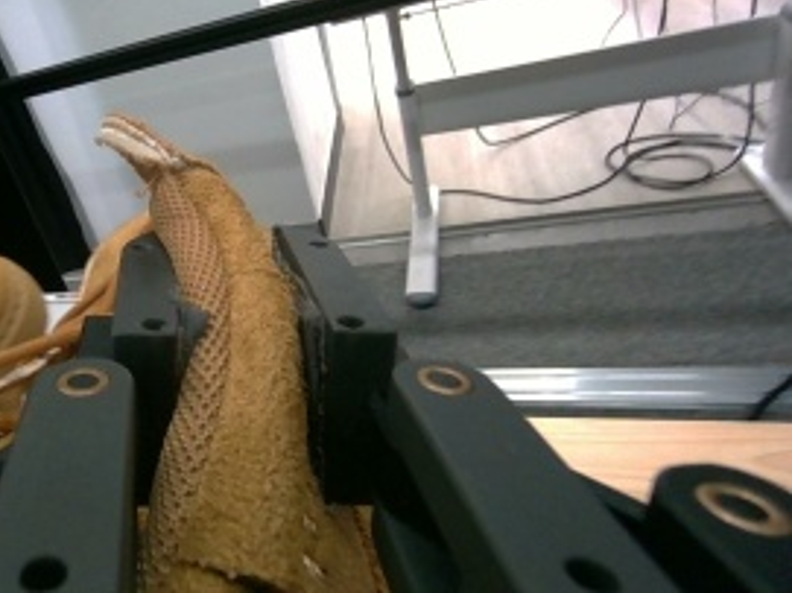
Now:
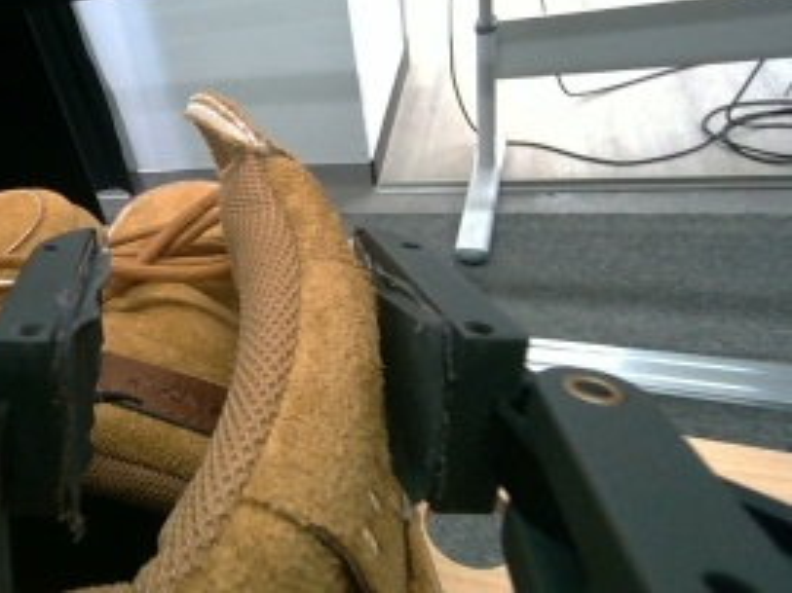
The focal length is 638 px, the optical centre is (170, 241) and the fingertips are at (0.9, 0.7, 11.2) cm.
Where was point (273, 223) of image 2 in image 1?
[198, 238]
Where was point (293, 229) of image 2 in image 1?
[218, 241]
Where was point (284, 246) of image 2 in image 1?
[212, 262]
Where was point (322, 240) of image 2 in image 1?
[249, 252]
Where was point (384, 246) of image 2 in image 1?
[291, 245]
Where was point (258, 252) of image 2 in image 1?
[186, 272]
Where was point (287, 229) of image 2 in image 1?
[212, 242]
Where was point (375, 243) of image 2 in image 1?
[286, 243]
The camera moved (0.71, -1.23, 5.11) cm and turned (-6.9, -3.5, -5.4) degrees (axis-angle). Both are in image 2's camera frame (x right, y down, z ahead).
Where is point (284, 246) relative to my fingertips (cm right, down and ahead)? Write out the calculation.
Same point in image 1: (212, 262)
Lens distortion: small
Without the rotation = (212, 262) rotated by (6.9, 3.5, 5.4) degrees = (253, 191)
Parallax in y = 191 − 246 = -55 px
Pixels from centre = 191 − 241 = -50 px
Depth = (focal length × move down − pixels from centre × move ahead) / parallax = (638 × (-1.23) − (-50) × 5.11) / (-55) = (-784.74 − (-255.5)) / (-55) = -529.24 / (-55) = 9.6 cm
Right of the camera = (x − centre x) × depth / focal length = (284 − 170) × 9.6 / 638 = 1.7 cm
Down from the camera = (y − centre y) × depth / focal length = (246 − 241) × 9.6 / 638 = 0.1 cm
Offset = (right, down, depth) − fingertips = (1.7, 0.1, 9.6) − (0.9, 0.7, 11.2) = (0.8, -0.6, -1.6) cm
Is that point where the fingertips would close? maybe
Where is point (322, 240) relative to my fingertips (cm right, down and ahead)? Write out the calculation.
Same point in image 1: (249, 252)
Lens distortion: small
Without the rotation = (249, 252) rotated by (6.9, 3.5, 5.4) degrees = (292, 184)
Parallax in y = 184 − 240 = -56 px
Pixels from centre = 184 − 241 = -57 px
Depth = (focal length × move down − pixels from centre × move ahead) / parallax = (638 × (-1.23) − (-57) × 5.11) / (-56) = (-784.74 − (-291.27)) / (-56) = -493.47 / (-56) = 8.8 cm
Right of the camera = (x − centre x) × depth / focal length = (322 − 170) × 8.8 / 638 = 2.1 cm
Down from the camera = (y − centre y) × depth / focal length = (240 − 241) × 8.8 / 638 = 0.0 cm
Offset = (right, down, depth) − fingertips = (2.1, 0.0, 8.8) − (0.9, 0.7, 11.2) = (1.2, -0.7, -2.4) cm
Is that point where the fingertips would close? maybe
